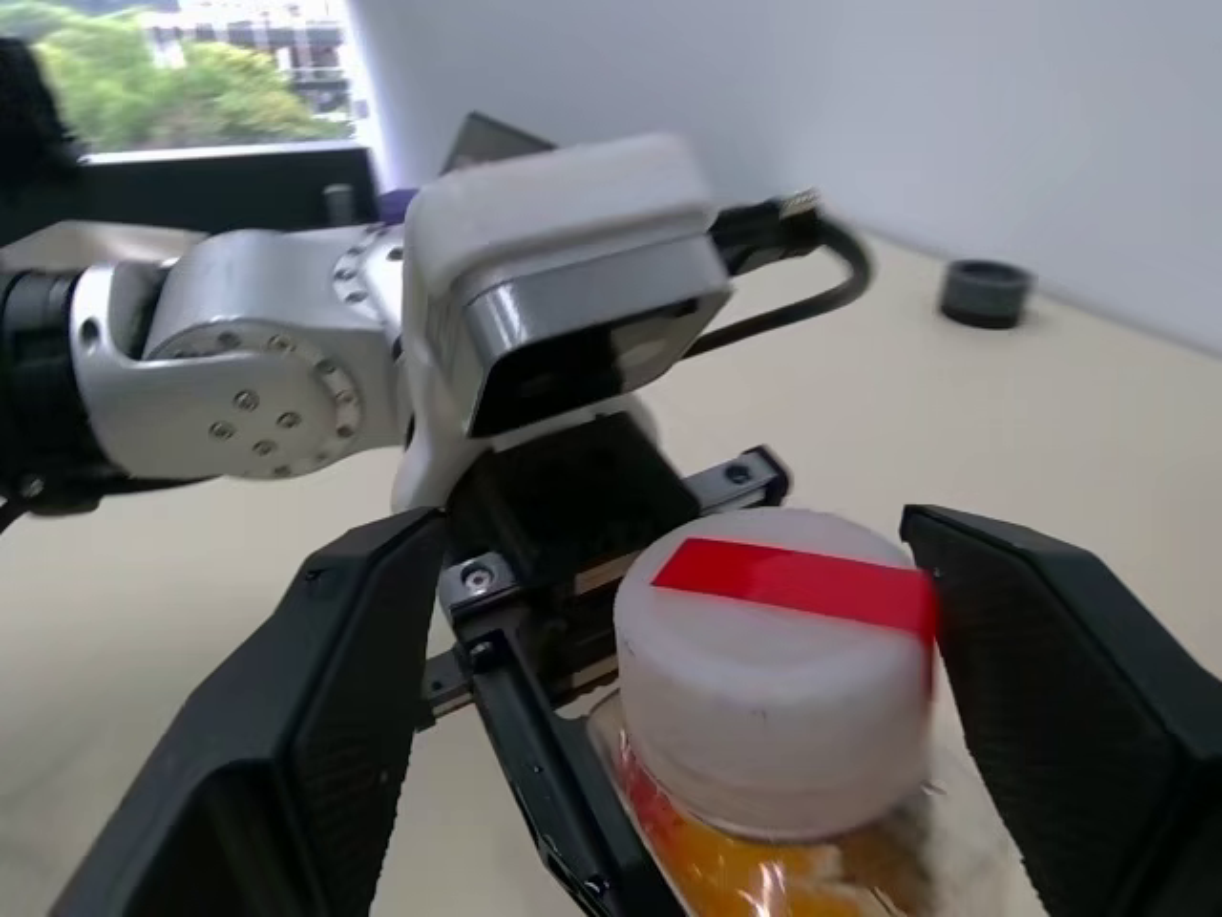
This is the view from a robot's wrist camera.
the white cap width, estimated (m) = 0.038
